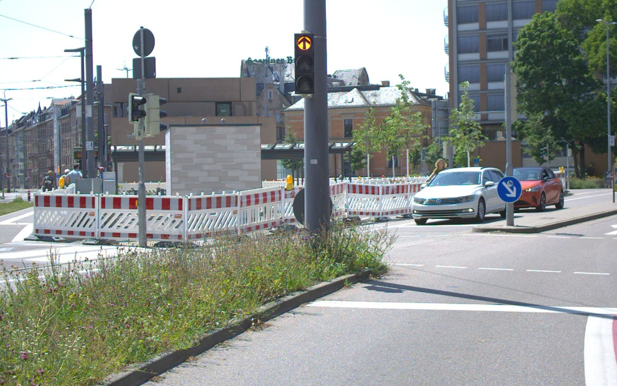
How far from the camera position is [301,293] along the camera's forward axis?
40.6 ft

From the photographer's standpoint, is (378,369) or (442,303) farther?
(442,303)

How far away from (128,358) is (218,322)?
1967 mm

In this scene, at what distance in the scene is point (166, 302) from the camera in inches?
398

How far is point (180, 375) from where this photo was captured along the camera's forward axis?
8.21 meters

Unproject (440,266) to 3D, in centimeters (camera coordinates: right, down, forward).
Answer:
(201, 110, 1698)

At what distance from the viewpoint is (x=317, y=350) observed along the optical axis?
9.43 meters

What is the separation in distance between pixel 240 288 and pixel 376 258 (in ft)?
15.8

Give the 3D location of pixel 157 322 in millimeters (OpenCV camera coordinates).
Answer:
(-1208, 1030, 8968)

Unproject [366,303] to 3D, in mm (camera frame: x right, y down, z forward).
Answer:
(653, 1227, 12569)

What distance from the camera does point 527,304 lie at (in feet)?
41.1

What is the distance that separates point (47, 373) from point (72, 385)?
30 cm

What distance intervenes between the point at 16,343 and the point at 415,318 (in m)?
5.03

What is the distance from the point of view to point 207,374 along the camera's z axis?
826 cm

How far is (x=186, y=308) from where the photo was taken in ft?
32.2

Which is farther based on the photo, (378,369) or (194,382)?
(378,369)

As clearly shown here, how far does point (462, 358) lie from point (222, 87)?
2479 inches

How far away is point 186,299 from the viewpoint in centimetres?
969

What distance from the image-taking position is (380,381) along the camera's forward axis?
805cm

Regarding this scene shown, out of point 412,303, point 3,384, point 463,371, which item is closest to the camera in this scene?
point 3,384

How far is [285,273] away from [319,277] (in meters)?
0.91

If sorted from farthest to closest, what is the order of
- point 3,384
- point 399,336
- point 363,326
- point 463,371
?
point 363,326 > point 399,336 > point 463,371 > point 3,384

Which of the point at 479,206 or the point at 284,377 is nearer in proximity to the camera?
the point at 284,377
